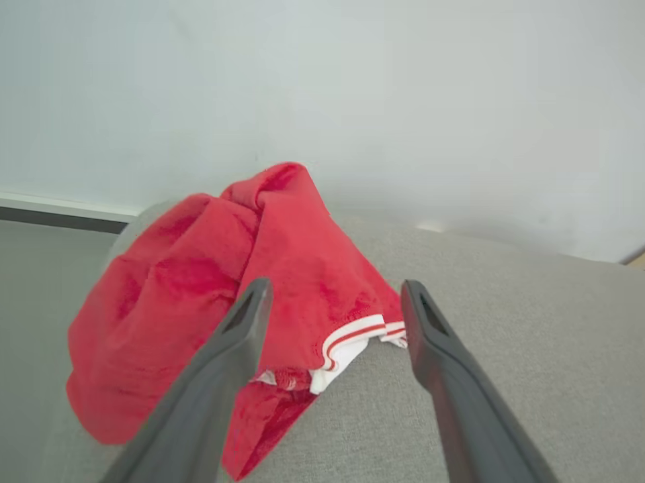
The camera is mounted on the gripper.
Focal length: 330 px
[request] What's the as-the-crow-flies distance from the spot at pixel (359, 188) to the seat @ (516, 376)?
(1) 66.5 in (2) 33.0 in (3) 16.4 in (4) 8.1 in
[reply] (3) 16.4 in
[request] What's the as-the-crow-flies distance from the spot at pixel (402, 51) to the spot at pixel (498, 153)?
(1) 4.4 in (2) 6.6 in (3) 9.9 in
[reply] (3) 9.9 in
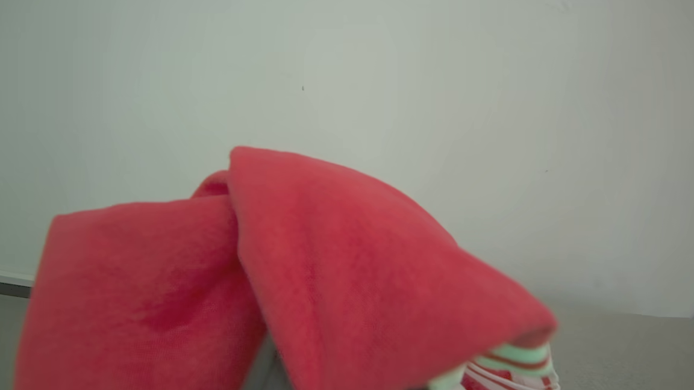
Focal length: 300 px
[request] What's the as-the-crow-flies distance from the spot at pixel (565, 78) to the spot at pixel (404, 166)?
(1) 26.4 in (2) 13.0 in (3) 53.9 in (4) 109.8 in
[reply] (2) 13.0 in
[request] What's the as-the-crow-flies distance from the spot at pixel (481, 244) to the spot at pixel (34, 154)?
(1) 76.5 in (2) 36.5 in (3) 336.3 in (4) 160.4 in
[reply] (2) 36.5 in
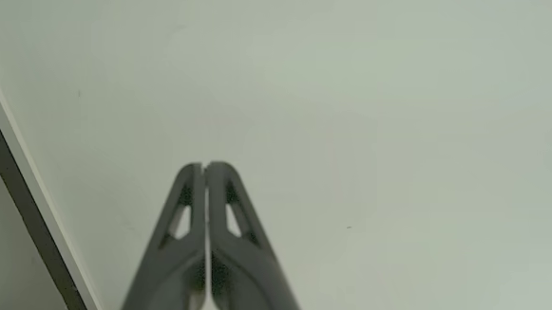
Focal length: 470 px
[request] What's the as-the-crow-flies distance from the spot at pixel (10, 253) to the spot at pixel (40, 117)?
(1) 20.2 in (2) 10.2 in
[reply] (2) 10.2 in
[request] What's the as-the-crow-flies distance from the spot at pixel (458, 17) to the spot at pixel (433, 256)?
(1) 8.4 in (2) 2.1 in (3) 4.2 in (4) 16.8 in
[reply] (4) 16.8 in
